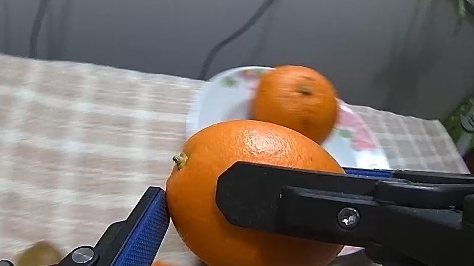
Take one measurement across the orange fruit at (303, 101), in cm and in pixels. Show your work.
True size ≈ 6.5 cm
Edge pixels: (259, 85), (337, 114)
Size in the image = sqrt((337 - 259)^2 + (114 - 85)^2) = 83 px
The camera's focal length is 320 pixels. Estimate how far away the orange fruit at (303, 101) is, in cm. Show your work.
Depth = focal length * true size / size in the image = 320 * 6.5 / 83 = 25.1 cm
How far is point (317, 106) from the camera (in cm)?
23.4
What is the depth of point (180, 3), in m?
0.374
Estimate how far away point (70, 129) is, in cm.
19.1
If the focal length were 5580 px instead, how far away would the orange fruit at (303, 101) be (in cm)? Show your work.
Depth = focal length * true size / size in the image = 5580 * 6.5 / 83 = 437.0 cm
